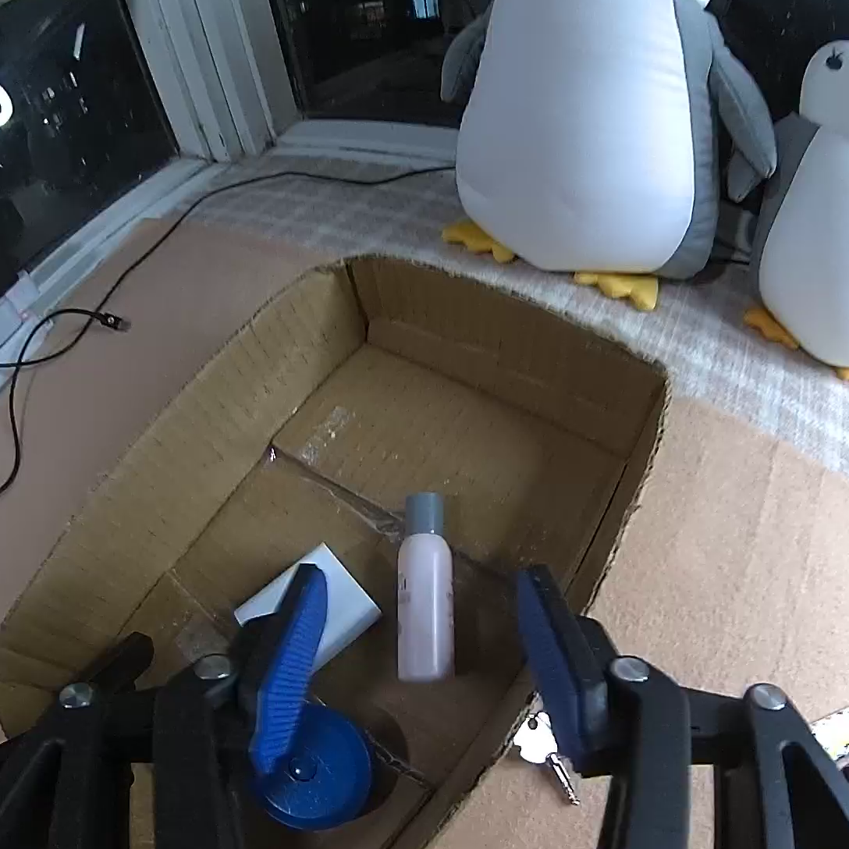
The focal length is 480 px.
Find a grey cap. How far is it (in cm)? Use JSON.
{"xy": [424, 597], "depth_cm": 16.6}
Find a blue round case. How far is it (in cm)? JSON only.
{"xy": [314, 776], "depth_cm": 13.5}
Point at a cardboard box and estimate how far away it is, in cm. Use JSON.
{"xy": [200, 449], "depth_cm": 19.6}
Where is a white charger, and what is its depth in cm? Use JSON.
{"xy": [353, 609], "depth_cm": 16.4}
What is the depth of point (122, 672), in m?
0.15
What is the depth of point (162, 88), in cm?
36.9
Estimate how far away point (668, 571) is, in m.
0.18
